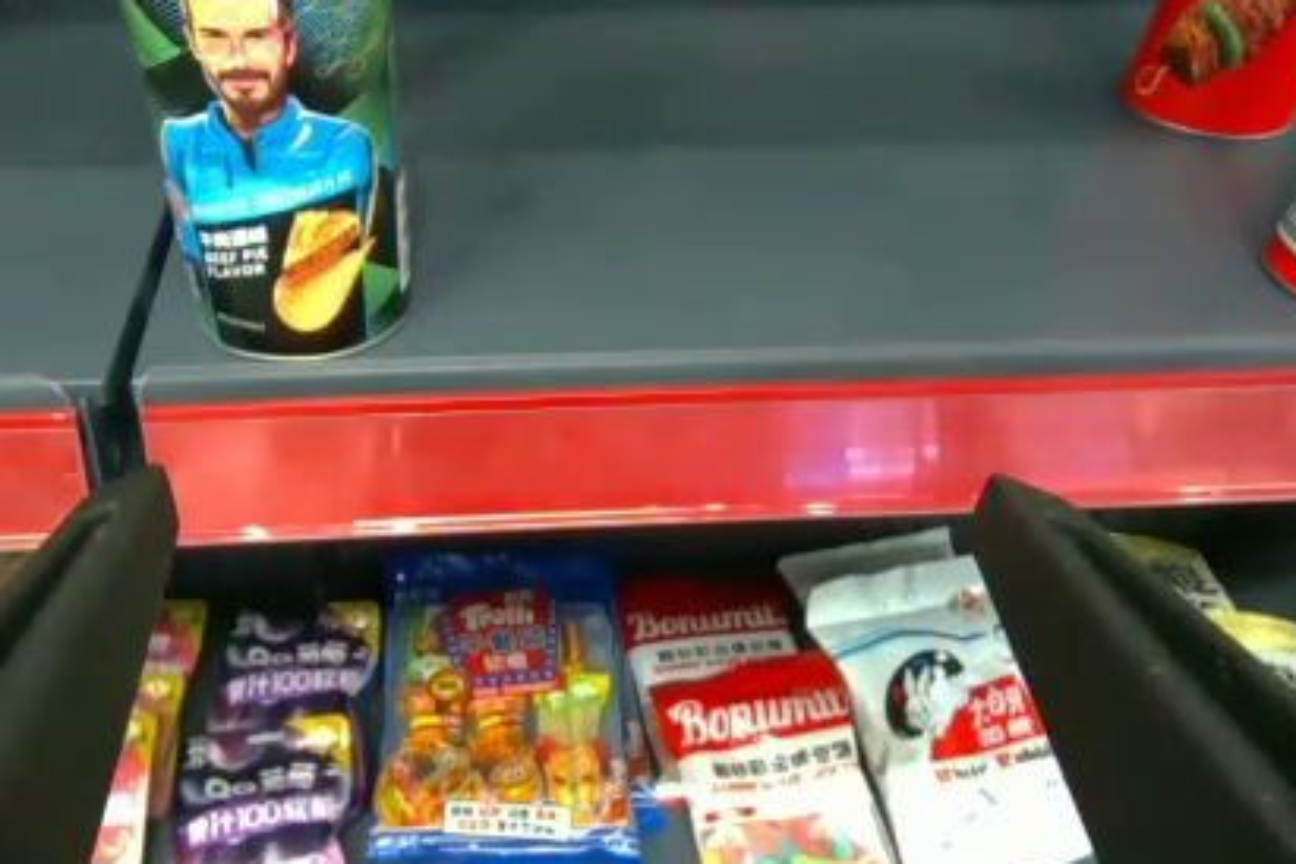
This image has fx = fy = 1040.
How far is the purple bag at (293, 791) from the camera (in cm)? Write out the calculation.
Real span ≈ 11.5 cm
Edge pixels: (176, 782), (358, 797)
Span in pixels = √((358 − 176)² + (797 − 782)²) = 183 px
Depth = focal length × real span / span in pixels = 1040 × 11.5 / 183 = 65.4 cm
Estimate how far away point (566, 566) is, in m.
0.734
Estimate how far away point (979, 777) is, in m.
0.633
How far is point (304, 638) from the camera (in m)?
0.706
